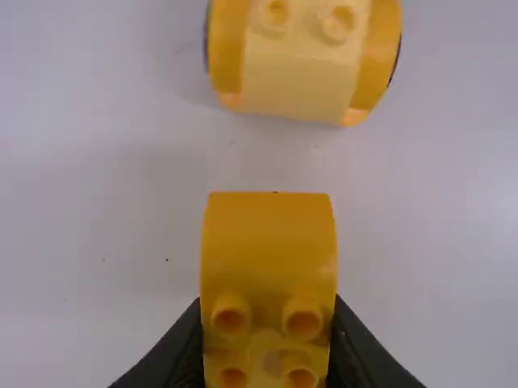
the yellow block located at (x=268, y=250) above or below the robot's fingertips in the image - above
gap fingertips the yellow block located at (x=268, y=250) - 3.2 centimeters
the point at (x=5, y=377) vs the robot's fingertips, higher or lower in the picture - lower
